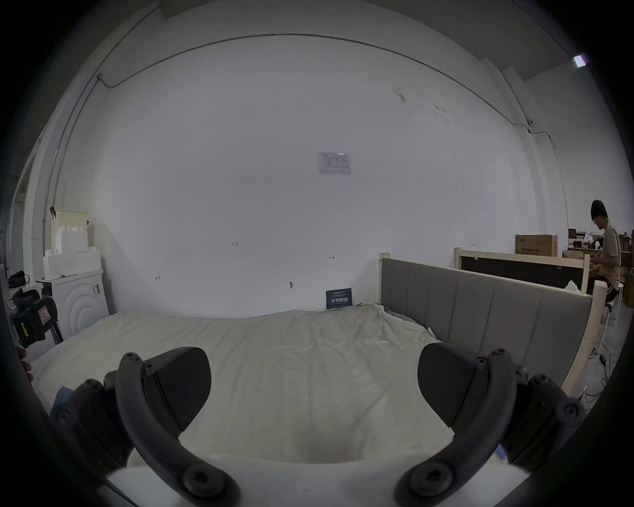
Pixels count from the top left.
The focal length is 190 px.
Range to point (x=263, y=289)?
About 114.3 cm from the camera.
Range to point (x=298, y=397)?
About 43.6 cm from the camera.
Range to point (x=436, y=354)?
About 6.9 cm from the camera.
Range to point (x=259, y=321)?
About 100.8 cm from the camera.
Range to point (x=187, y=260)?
About 104.8 cm from the camera.
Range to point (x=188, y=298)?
About 105.4 cm from the camera.
